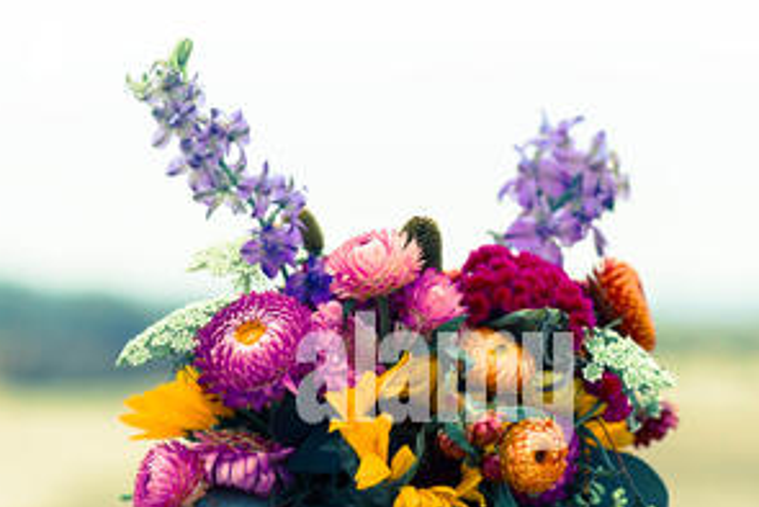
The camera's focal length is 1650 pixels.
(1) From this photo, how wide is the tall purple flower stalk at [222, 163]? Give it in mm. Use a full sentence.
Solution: The tall purple flower stalk at [222, 163] measures 40 mm across.
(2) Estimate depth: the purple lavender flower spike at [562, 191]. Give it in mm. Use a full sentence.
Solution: Seen from the camera, the purple lavender flower spike at [562, 191] lies at a depth of 1038 mm.
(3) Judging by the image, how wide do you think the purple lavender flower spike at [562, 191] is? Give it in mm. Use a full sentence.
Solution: The width of the purple lavender flower spike at [562, 191] is 64 mm.
